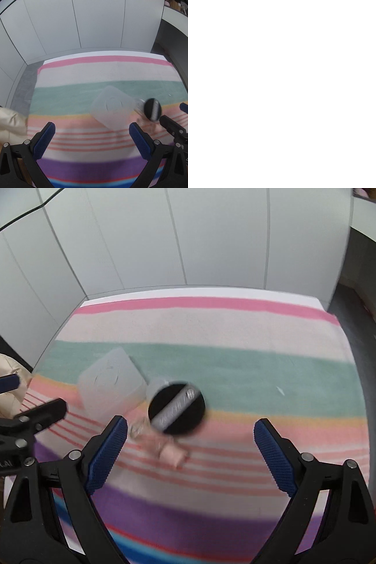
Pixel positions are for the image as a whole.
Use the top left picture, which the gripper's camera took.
Verify: width of the frosted translucent square plastic lid at 112,107 > 20 cm?
[A] Yes [B] No
B
